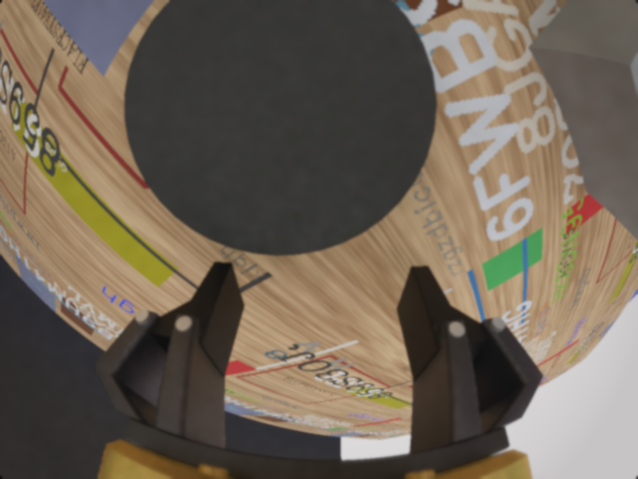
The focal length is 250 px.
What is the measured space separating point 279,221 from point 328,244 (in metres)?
0.019

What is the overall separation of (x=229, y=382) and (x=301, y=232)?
0.204 m

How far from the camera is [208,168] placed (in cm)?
6.8

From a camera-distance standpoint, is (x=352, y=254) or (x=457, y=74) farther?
(x=352, y=254)

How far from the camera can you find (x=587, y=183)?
0.203 ft

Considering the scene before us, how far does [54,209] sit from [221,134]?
0.124m

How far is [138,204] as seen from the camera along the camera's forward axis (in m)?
0.080

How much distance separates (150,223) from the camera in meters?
0.086

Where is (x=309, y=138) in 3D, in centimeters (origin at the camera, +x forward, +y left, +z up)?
(6.3, 0.3, 2.7)

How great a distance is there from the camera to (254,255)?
0.096m

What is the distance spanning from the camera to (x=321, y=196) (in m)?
0.074

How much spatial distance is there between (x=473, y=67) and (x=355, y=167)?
0.049m

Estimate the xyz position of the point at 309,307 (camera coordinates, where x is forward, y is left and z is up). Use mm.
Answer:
(116, 5, -33)

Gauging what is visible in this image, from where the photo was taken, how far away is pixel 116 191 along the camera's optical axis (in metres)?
0.076

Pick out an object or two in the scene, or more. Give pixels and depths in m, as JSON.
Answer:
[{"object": "coaster", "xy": [280, 118], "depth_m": 0.060}]

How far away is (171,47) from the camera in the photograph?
0.044 m
